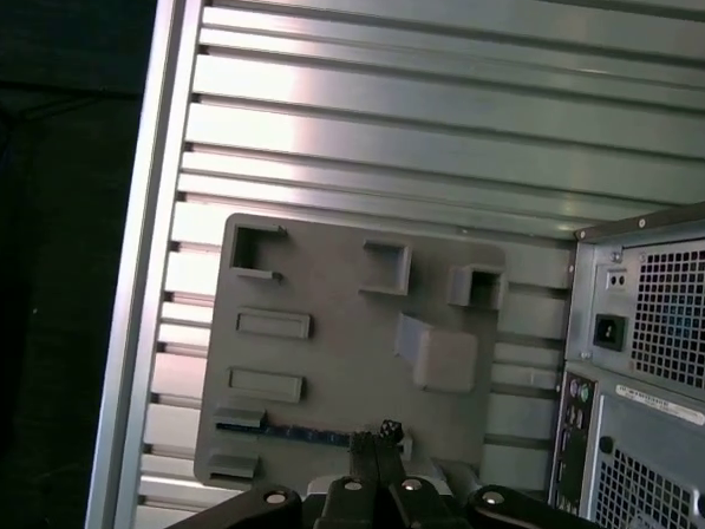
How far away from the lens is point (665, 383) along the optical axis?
0.881 feet

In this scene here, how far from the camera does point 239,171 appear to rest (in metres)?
0.370

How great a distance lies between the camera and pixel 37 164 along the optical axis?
3.854ft

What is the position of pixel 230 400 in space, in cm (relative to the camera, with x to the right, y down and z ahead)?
(-9.2, 10.3, 35.1)

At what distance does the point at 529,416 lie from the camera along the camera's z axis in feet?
1.201

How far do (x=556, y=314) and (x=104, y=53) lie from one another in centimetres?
129.4

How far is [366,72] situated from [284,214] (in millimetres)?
132

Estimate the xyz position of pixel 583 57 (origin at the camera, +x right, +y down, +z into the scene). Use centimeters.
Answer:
(18.7, -16.7, 38.0)

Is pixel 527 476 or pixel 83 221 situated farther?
pixel 83 221

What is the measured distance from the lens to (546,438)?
0.366 m

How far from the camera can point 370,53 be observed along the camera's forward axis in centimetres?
37.6

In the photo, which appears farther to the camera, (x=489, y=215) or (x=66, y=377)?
(x=66, y=377)

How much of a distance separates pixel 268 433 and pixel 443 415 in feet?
0.436

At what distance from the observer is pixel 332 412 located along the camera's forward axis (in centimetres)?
35.5

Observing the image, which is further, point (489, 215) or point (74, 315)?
point (74, 315)

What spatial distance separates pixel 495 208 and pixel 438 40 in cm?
14.3

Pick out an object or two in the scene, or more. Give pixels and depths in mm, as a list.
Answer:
- tray (345, 299): 359 mm
- ram (299, 431): 345 mm

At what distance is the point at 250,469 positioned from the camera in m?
0.331
